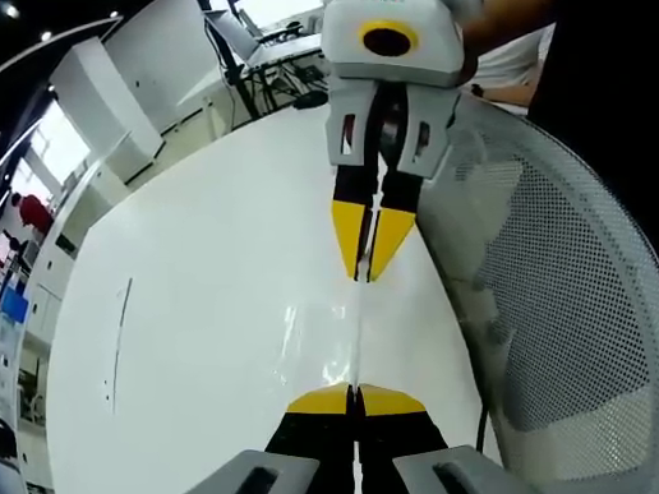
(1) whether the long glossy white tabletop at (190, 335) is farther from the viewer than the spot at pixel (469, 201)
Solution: Yes
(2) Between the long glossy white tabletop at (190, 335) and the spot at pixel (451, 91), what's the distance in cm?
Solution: 42
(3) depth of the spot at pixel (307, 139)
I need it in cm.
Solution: 55
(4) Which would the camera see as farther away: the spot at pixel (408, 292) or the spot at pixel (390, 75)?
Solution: spot at pixel (408, 292)
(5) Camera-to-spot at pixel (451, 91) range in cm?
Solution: 13
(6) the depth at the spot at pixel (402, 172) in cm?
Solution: 15
